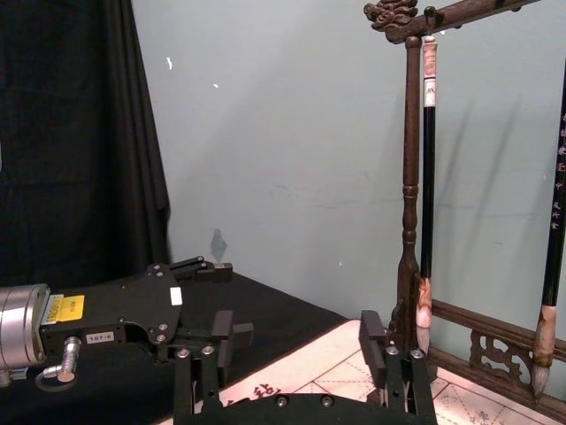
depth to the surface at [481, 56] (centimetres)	33
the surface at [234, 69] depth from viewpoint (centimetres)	61
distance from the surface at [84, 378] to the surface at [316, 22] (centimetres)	53
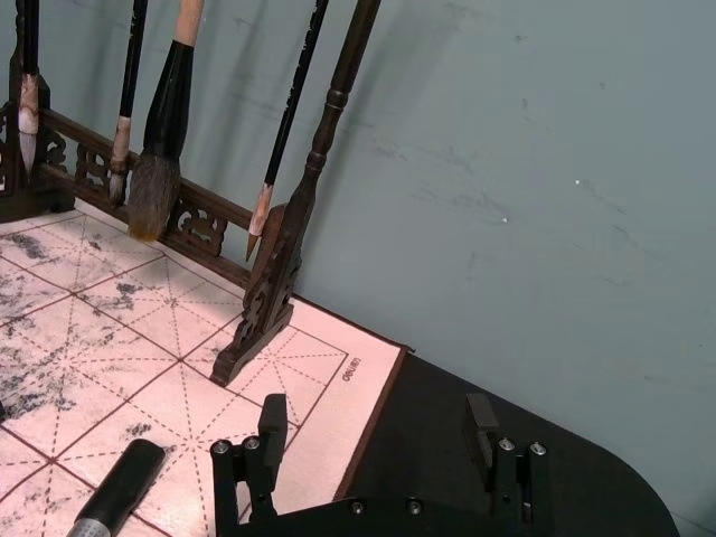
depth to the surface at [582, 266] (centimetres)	37
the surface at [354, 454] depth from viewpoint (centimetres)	29
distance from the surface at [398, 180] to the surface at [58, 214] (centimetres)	32
